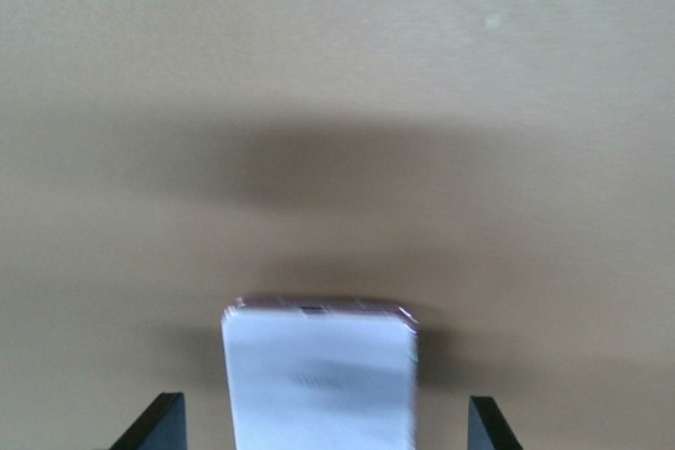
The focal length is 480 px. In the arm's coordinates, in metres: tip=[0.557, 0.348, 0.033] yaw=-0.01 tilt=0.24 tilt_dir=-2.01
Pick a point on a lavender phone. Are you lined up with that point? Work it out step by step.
Lavender phone: pixel (320, 399)
Going straight down, the gripper lands at: (335, 375)
Error right in the picture ≈ -0.006 m
Error up in the picture ≈ -0.011 m
Picture right, in the arm's axes = (cos(yaw), sin(yaw)) = (cos(-0.01), sin(-0.01)) = (1.000, -0.010)
Picture up, in the arm's axes = (-sin(yaw), cos(yaw)) = (0.010, 1.000)
Move = error right * picture right + error up * picture up = -0.006 * (1.000, -0.010) + (-0.011) * (0.010, 1.000) = (-0.006, -0.011) m
Goal = tip + move = (0.557, 0.348) + (-0.006, -0.011) = (0.551, 0.337) m
Distance to move = sqrt((-0.006)^2 + (-0.011)^2) = 0.013 m
Lined up (within 0.02 m)? 0.013 < 0.02, so yes
